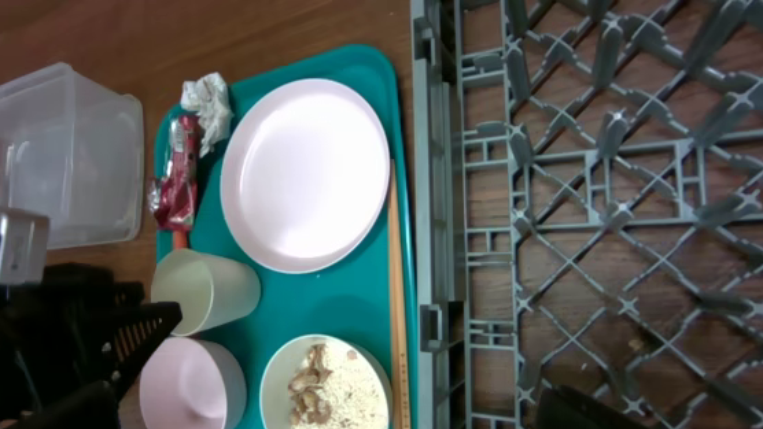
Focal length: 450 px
[request] If arms enter from the left and right edges of the photo and the nearer arm always does the grasp, should the left arm take the bowl at (x=192, y=384)? Format: JSON
[reply] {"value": "yes"}
[request] If the bowl at (x=192, y=384) had to be moved to sit on the centre marker, should it go right or left? Format: JSON
[reply] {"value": "right"}
